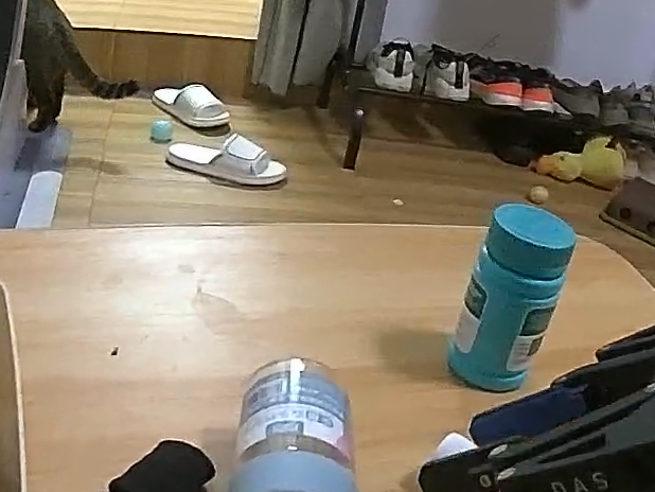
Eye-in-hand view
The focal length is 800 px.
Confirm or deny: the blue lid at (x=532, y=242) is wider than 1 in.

Yep.

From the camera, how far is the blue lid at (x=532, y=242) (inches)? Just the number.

14.4

